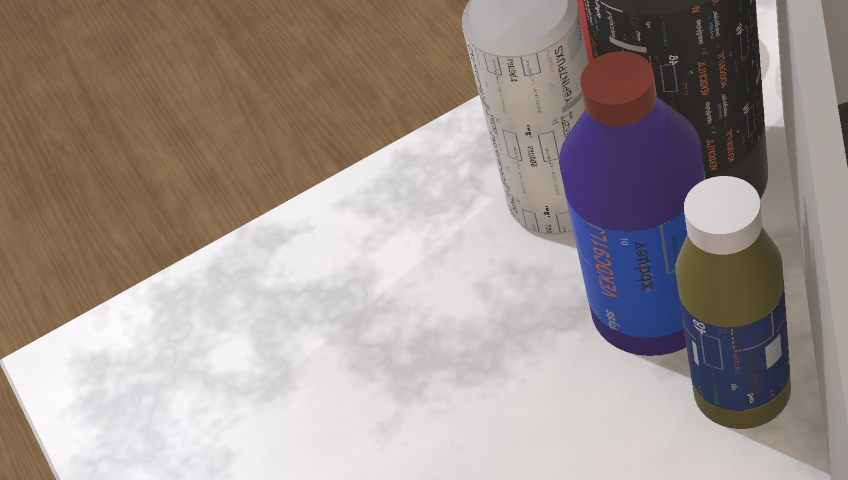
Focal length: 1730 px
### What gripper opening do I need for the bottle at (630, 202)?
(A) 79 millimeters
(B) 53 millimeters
B

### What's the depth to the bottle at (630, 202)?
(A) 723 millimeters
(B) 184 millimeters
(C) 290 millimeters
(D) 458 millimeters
A

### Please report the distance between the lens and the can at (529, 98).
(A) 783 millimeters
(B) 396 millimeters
A

